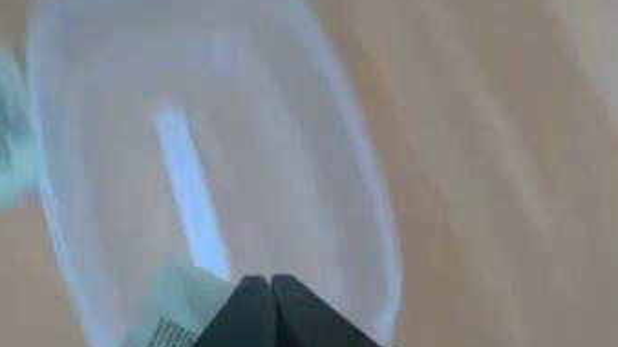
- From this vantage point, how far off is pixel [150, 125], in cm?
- Roughly 22.2cm from the viewpoint.
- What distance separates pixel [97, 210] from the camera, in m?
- It's 0.206m away.
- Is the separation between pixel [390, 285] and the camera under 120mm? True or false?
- false
